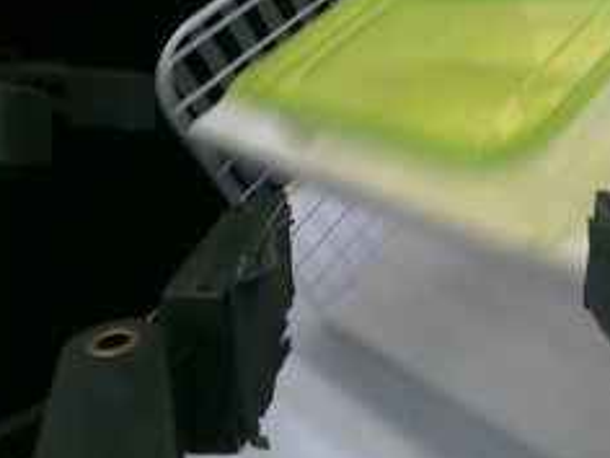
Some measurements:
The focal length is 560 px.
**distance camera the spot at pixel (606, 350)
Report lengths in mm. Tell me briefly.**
It's roughly 328 mm from the lens.

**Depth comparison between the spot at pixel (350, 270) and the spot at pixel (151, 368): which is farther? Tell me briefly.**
The spot at pixel (350, 270) is further.

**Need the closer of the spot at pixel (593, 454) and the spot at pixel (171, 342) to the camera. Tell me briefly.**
I'd say the spot at pixel (171, 342).

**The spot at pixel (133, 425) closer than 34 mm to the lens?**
no

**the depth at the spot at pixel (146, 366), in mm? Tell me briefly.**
Its depth is about 71 mm.

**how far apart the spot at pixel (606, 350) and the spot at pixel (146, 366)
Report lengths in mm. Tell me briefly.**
The distance is about 334 mm.

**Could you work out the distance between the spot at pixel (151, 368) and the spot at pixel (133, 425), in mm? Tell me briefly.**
They're about 9 mm apart.

